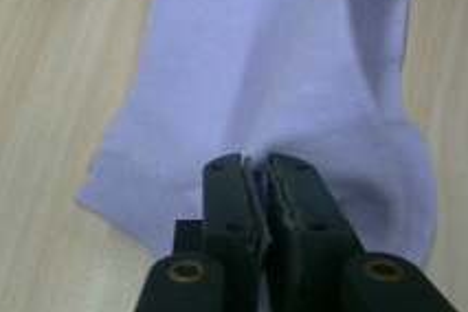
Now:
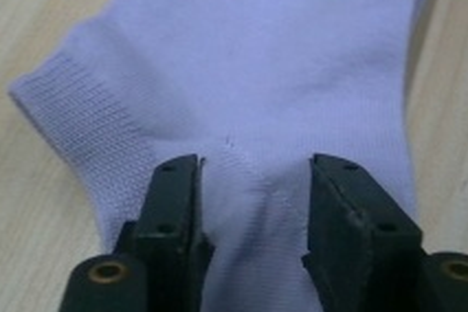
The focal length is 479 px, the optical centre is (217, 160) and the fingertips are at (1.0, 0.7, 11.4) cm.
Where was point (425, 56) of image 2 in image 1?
[459, 2]
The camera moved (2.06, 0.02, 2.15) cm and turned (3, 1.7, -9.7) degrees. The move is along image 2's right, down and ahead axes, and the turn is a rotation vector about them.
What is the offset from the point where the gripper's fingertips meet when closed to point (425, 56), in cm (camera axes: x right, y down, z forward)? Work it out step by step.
Same point in image 1: (459, 2)
Lens distortion: small
Without the rotation = (459, 2) rotated by (-3, -1.7, 9.7) degrees = (459, 72)
Parallax in x = 459 - 425 = 34 px
Pixels from centre = 459 - 217 = 242 px
Depth = (focal length * move right - pixels from centre * move ahead) / parallax = (479 * 2.06 - 242 * 2.15) / 34 = (986.74 - 520.3) / 34 = 466.44 / 34 = 13.7 cm
Right of the camera = (x - centre x) * depth / focal length = (425 - 217) * 13.7 / 479 = 5.9 cm
Down from the camera = (y - centre y) * depth / focal length = (56 - 160) * 13.7 / 479 = -3.0 cm
From the fingertips = (right, down, depth) - fingertips = (5.9, -3.0, 13.7) - (1.0, 0.7, 11.4) = (4.9, -3.7, 2.3) cm
If I closed now, would that point be between the fingertips? no
